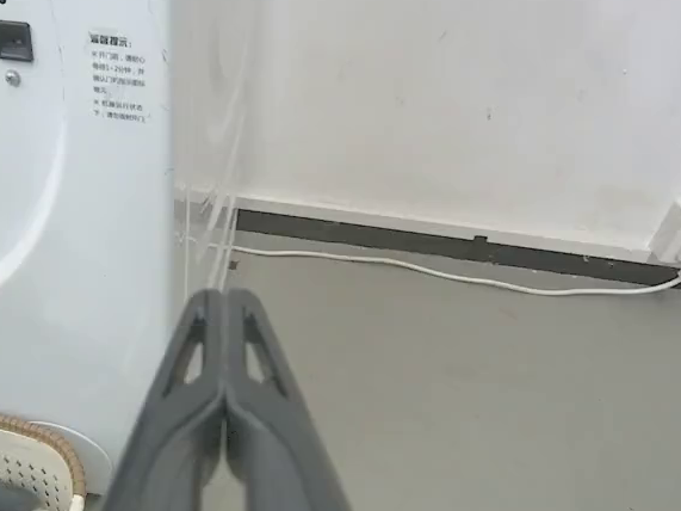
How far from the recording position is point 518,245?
39.42 inches

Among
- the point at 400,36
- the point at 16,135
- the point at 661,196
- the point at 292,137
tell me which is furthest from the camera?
the point at 661,196

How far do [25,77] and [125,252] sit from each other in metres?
0.12

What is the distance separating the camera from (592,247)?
1010mm

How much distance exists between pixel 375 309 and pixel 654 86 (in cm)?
47.2

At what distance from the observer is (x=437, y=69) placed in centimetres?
84.7

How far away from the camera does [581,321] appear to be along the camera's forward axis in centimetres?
96.9

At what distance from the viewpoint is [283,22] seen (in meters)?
0.80

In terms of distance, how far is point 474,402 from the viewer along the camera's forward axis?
803mm

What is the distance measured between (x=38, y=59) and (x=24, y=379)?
0.27m

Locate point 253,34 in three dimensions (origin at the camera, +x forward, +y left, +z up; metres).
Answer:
(0.769, 0.115, 0.292)

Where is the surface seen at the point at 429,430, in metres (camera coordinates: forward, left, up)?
(0.755, -0.107, -0.215)

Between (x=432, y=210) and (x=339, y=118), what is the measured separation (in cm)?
21.4

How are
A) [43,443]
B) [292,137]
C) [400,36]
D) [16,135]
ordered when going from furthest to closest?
1. [292,137]
2. [400,36]
3. [43,443]
4. [16,135]

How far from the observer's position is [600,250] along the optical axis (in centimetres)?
101.3

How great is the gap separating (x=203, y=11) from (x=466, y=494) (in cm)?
58.5

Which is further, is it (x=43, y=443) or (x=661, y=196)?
(x=661, y=196)

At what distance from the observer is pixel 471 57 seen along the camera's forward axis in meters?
0.84

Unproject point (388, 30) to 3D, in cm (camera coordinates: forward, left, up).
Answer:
(81.3, -5.9, 29.9)

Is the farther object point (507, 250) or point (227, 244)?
point (507, 250)

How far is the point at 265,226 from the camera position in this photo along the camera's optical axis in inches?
38.69

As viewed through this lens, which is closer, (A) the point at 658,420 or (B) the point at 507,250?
(A) the point at 658,420

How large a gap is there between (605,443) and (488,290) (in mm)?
280
